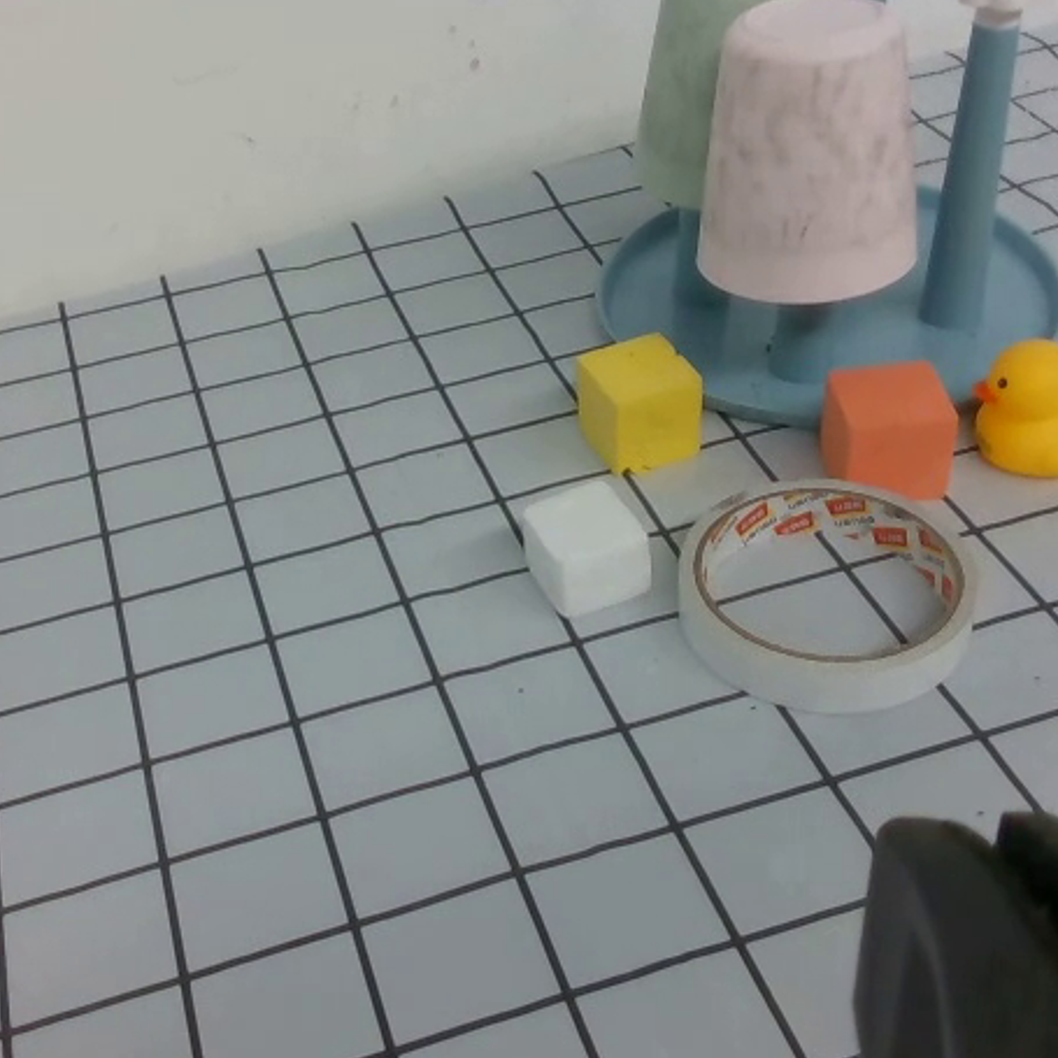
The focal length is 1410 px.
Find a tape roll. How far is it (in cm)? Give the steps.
Pixel: (817, 684)
Edges: (680, 576), (972, 618)
Size in the image = √((972 - 680)² + (618 - 576)²) = 295 px
True size ≈ 8.8 cm
Depth = focal length · true size / size in the image = 1410 · 8.8 / 295 = 42.1 cm
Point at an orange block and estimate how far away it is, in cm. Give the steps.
Pixel: (889, 424)
Edges: (821, 430), (956, 430)
Size in the image = 956 - 821 = 135 px
True size ≈ 4.5 cm
Depth = focal length · true size / size in the image = 1410 · 4.5 / 135 = 47.0 cm
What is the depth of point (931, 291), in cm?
57.2
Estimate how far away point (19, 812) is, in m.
0.422
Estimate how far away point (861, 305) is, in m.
0.587
